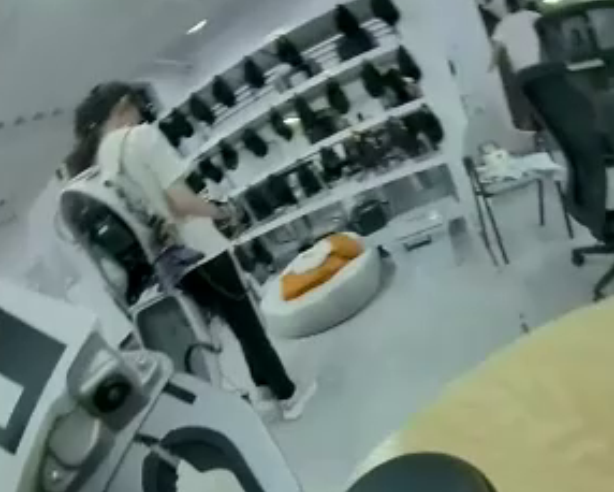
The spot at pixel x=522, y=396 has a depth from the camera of 14.7 cm.
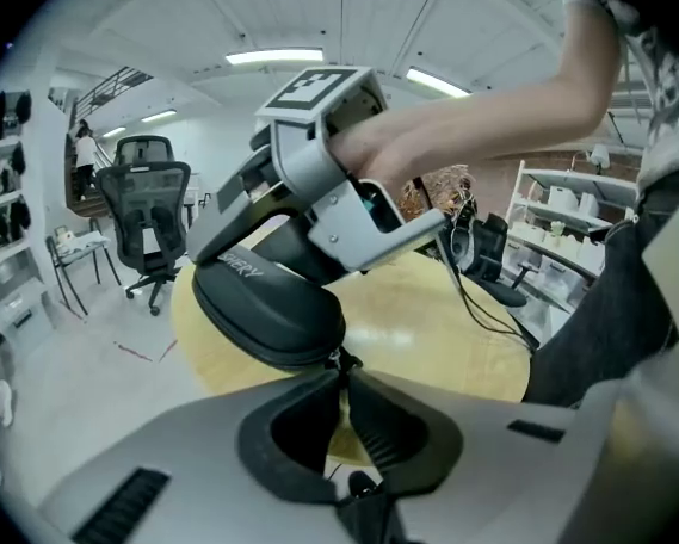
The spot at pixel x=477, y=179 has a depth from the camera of 295.8 cm.
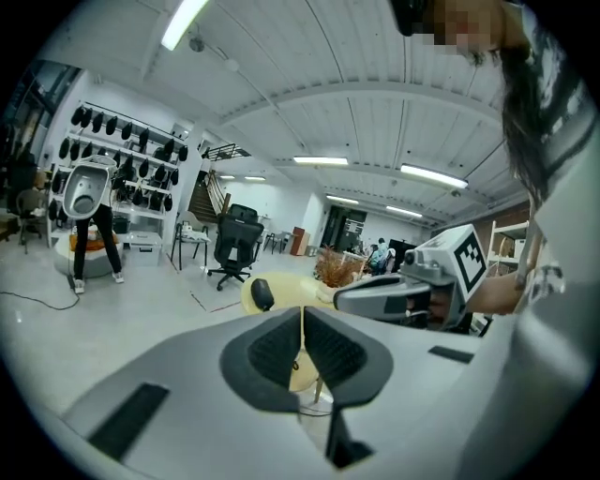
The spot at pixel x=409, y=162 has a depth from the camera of 215.8 cm.
